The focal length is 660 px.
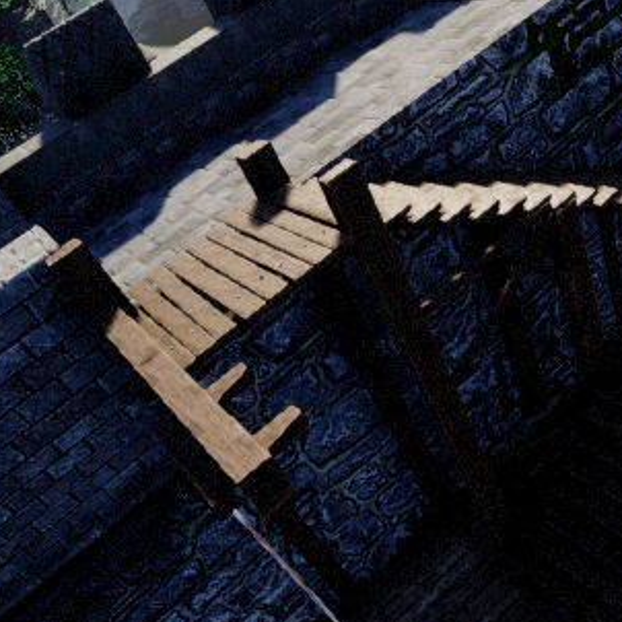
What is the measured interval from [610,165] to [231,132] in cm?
573

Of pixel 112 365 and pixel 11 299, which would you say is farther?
pixel 112 365

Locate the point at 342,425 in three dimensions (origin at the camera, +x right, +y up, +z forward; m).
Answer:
(0.47, -1.63, 8.99)

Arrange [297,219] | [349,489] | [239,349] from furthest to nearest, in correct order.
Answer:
[349,489] > [239,349] > [297,219]

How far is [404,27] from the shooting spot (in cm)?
1069

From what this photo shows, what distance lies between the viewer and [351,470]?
9.30 m

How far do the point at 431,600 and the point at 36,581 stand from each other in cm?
555

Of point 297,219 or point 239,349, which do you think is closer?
point 297,219

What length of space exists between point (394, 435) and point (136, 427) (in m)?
3.94

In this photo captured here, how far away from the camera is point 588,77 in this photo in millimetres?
9422

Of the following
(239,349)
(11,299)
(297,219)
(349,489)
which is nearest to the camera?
(11,299)

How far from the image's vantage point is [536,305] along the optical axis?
10.3 metres

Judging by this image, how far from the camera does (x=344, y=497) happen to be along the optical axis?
939 cm

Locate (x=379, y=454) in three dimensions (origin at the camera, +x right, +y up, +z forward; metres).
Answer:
(1.04, -2.16, 9.49)

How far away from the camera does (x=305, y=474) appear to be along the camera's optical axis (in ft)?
29.2

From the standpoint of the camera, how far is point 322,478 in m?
9.07

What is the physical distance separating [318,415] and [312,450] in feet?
1.70

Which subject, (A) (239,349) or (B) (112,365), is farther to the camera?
(A) (239,349)

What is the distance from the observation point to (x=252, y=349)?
7983mm

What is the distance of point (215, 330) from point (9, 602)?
3.81 meters

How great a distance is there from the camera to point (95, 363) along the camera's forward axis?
666cm

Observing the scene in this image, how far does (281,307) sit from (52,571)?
3795 millimetres

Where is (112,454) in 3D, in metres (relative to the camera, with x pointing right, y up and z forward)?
(-2.03, -1.54, 6.98)
